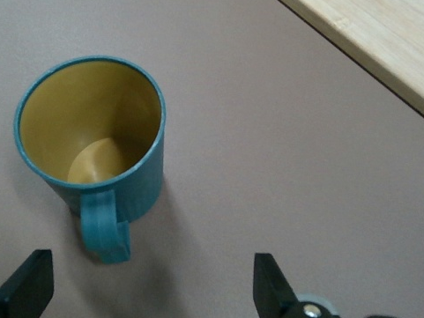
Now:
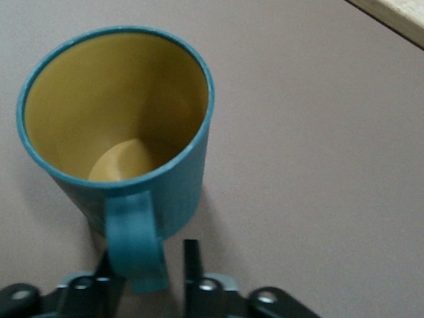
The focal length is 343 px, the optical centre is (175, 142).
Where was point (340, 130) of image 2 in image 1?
[279, 130]
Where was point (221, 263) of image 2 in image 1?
[178, 240]
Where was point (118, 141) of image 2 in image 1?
[94, 140]
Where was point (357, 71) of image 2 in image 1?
[298, 79]
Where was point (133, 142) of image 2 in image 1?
[106, 140]
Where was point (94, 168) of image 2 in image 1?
[74, 164]
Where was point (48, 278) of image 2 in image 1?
hidden
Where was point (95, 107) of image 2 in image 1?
[74, 115]
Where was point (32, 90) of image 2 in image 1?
[25, 109]
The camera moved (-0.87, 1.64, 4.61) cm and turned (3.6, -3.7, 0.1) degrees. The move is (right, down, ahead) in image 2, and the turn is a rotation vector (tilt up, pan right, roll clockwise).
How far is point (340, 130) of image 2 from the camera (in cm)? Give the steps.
Match in image 1: (279, 130)
Lens distortion: small
With the camera's turn undone = (279, 130) rotated by (-3.6, 3.7, -0.1) degrees = (304, 151)
Shift in x = 304 − 340 = -36 px
Pixels from centre = 304 − 175 = 129 px
Depth = (focal length × move right − pixels from centre × move ahead) / shift = (343 × (-0.87) − 129 × 4.61) / (-36) = (-298.41 − 594.69) / (-36) = -893.1 / (-36) = 24.8 cm
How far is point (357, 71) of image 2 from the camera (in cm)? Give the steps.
Match in image 1: (298, 79)
Lens distortion: small
With the camera's turn undone = (298, 79) rotated by (-3.6, 3.7, -0.1) degrees = (322, 99)
Shift in x = 322 − 357 = -35 px
Pixels from centre = 322 − 175 = 147 px
Depth = (focal length × move right − pixels from centre × move ahead) / shift = (343 × (-0.87) − 147 × 4.61) / (-35) = (-298.41 − 677.67) / (-35) = -976.08 / (-35) = 27.9 cm
